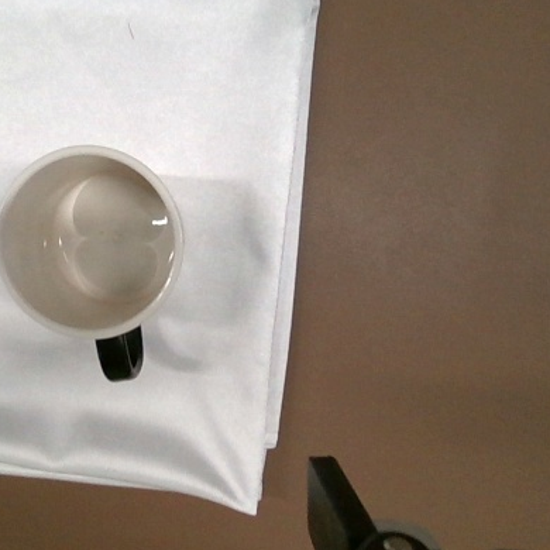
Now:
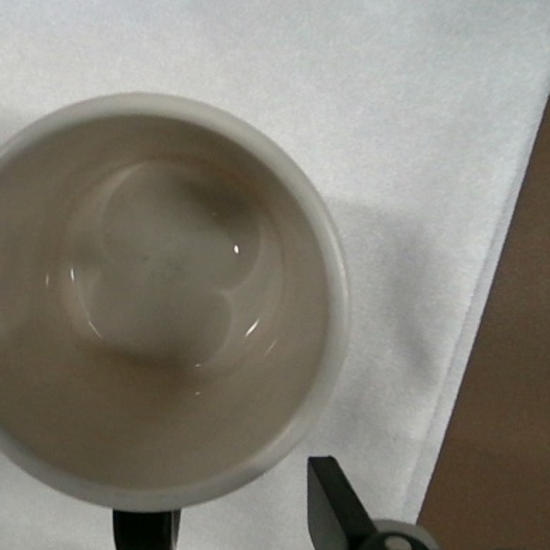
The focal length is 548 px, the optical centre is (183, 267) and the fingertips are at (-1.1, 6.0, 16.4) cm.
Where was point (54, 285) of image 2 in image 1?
[51, 255]
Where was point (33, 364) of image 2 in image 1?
[47, 290]
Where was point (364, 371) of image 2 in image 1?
[237, 273]
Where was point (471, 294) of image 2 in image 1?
[284, 217]
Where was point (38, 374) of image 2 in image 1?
[50, 295]
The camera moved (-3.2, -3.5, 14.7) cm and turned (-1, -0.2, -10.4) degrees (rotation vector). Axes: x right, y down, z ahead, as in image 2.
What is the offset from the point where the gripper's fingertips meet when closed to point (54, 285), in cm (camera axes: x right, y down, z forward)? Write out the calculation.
In image 1: (51, 255)
Lens distortion: small
With the camera's turn undone = (51, 255) rotated by (1, 0.2, 10.4) degrees = (58, 222)
Disparity in y = 222 - 285 = -63 px
Pixels from centre = 222 - 267 = -45 px
Depth = (focal length * move down - pixels from centre * move ahead) / disparity = (548 * (-3.5) - (-45) * 14.7) / (-63) = (-1918 - (-661.5)) / (-63) = -1256.5 / (-63) = 19.9 cm
Right of the camera = (x - centre x) * depth / focal length = (54 - 183) * 19.9 / 548 = -4.7 cm
Down from the camera = (y - centre y) * depth / focal length = (285 - 267) * 19.9 / 548 = 0.7 cm
Offset = (right, down, depth) - fingertips = (-4.7, 0.7, 19.9) - (-1.1, 6.0, 16.4) = (-3.6, -5.3, 3.5) cm
Between the fingers? no
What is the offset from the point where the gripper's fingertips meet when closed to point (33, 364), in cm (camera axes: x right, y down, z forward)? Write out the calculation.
In image 1: (47, 290)
Lens distortion: small
With the camera's turn undone = (47, 290) rotated by (1, 0.2, 10.4) degrees = (48, 256)
Disparity in y = 256 - 364 = -108 px
Pixels from centre = 256 - 267 = -11 px
Depth = (focal length * move down - pixels from centre * move ahead) / disparity = (548 * (-3.5) - (-11) * 14.7) / (-108) = (-1918 - (-161.7)) / (-108) = -1756.3 / (-108) = 16.3 cm
Right of the camera = (x - centre x) * depth / focal length = (33 - 183) * 16.3 / 548 = -4.5 cm
Down from the camera = (y - centre y) * depth / focal length = (364 - 267) * 16.3 / 548 = 2.9 cm
Offset = (right, down, depth) - fingertips = (-4.5, 2.9, 16.3) - (-1.1, 6.0, 16.4) = (-3.4, -3.1, -0.1) cm
Between the fingers? no
